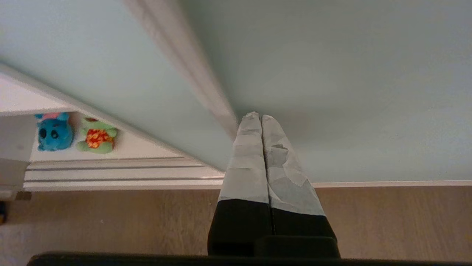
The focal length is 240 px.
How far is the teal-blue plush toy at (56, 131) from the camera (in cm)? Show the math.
Real size ≈ 12.0 cm
Opposite edges: (38, 133), (72, 130)
Size in the image = √((72 - 38)² + (133 - 130)²) = 34 px
Distance from the camera = focal length × real size / size in the image = 240 × 12.0 / 34 = 84.7 cm
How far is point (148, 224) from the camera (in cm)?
87.4
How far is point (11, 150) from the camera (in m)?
0.86
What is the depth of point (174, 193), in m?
0.89
